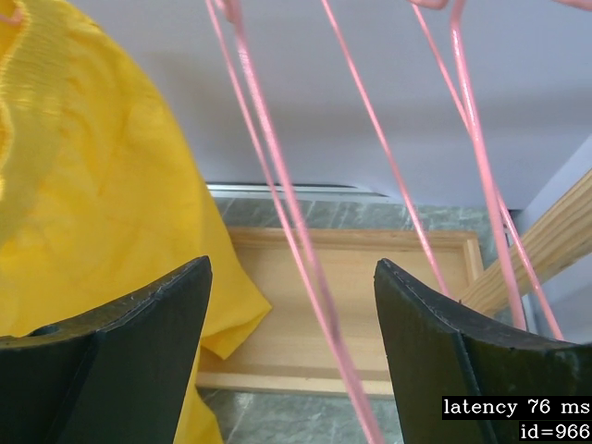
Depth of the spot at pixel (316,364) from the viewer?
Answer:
about 518 mm
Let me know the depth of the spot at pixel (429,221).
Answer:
about 627 mm
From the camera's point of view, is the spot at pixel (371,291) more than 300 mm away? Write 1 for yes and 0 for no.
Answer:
1
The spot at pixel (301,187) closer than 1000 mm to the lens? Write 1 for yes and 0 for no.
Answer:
1
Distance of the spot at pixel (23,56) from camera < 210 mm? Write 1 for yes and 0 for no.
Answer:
0
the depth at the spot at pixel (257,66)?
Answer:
about 468 mm
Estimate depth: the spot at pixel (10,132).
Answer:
about 254 mm
